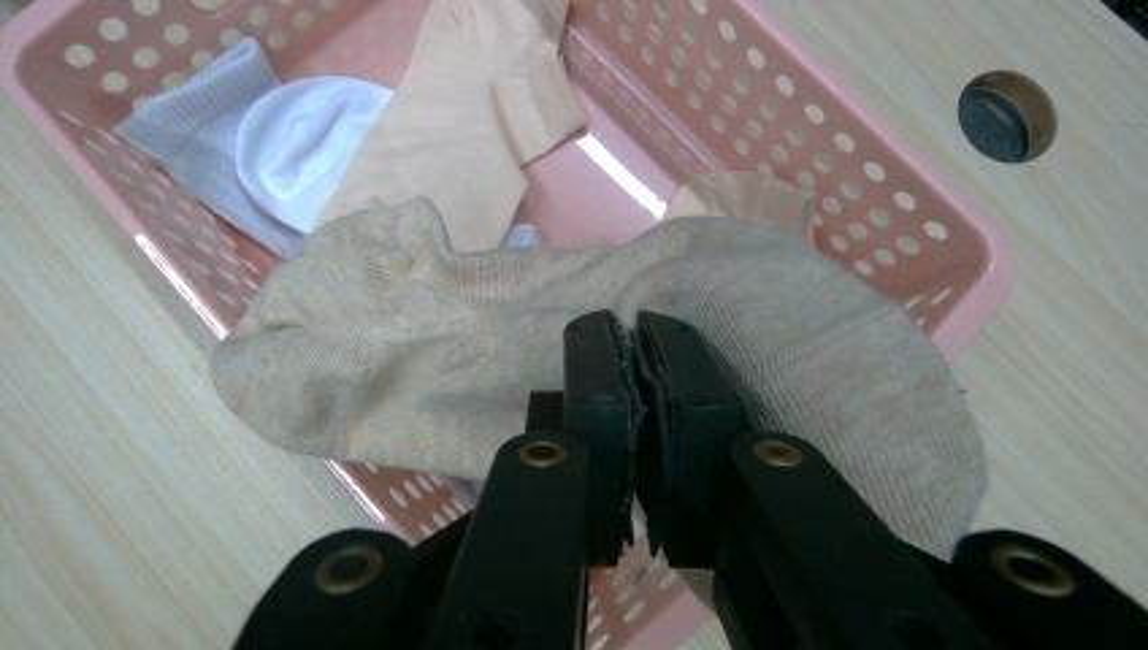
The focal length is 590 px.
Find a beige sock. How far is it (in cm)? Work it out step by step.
Position in the image: (483, 109)
Edge pixels: (399, 89), (531, 158)
Apparent size = √((531 - 399)² + (158 - 89)²) = 149 px
Physical size ≈ 7.2 cm
Distance = focal length · physical size / apparent size = 590 · 7.2 / 149 = 28.5 cm
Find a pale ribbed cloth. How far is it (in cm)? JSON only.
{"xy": [385, 358], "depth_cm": 14.9}
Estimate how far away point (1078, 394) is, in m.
0.270
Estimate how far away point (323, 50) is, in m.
0.285
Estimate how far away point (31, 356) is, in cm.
26.4
